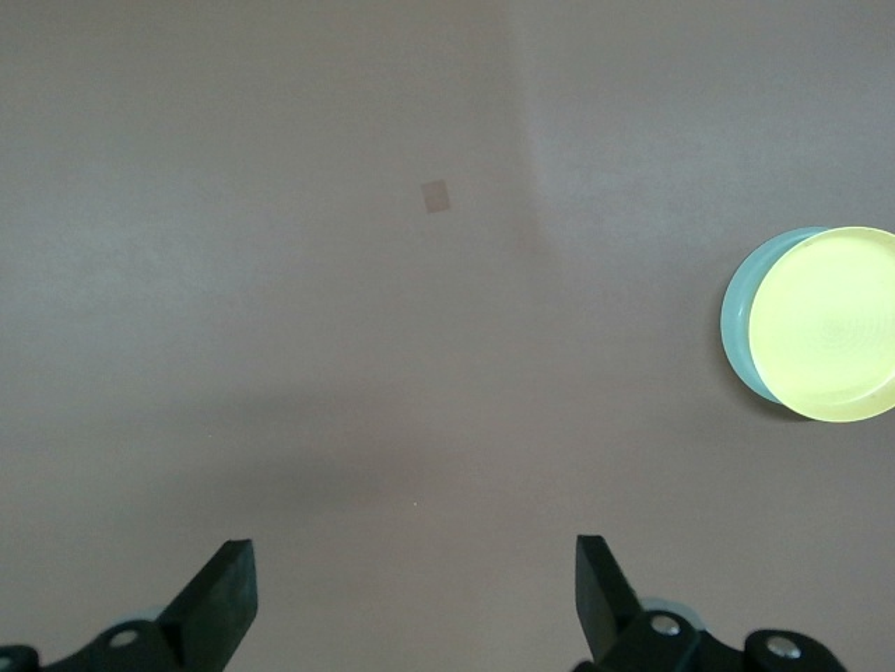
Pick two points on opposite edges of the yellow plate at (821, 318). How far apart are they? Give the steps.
True span ≈ 18.2 cm
Edges: (821, 233), (821, 419)
Span in pixels = 419 - 233 = 186 px
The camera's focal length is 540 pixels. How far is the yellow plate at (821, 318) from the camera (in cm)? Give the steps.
Depth = focal length * true span / span in pixels = 540 * 18.2 / 186 = 52.8 cm
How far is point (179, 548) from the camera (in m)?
0.59
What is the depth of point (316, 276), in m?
0.55
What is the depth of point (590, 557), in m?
0.13
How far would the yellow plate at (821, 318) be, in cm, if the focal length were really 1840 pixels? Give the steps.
Depth = focal length * true span / span in pixels = 1840 * 18.2 / 186 = 180.0 cm
